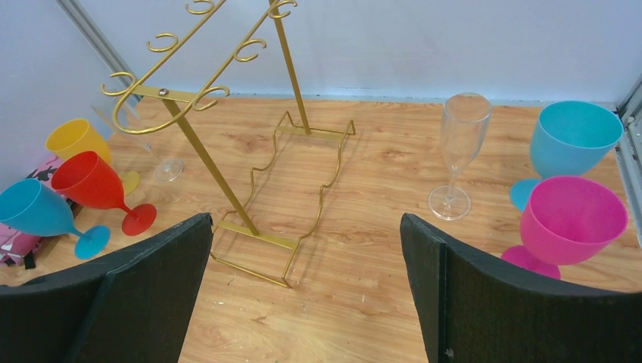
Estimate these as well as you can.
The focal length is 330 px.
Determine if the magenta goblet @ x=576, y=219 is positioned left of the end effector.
no
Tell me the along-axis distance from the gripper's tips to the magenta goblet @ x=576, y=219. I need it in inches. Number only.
5.0
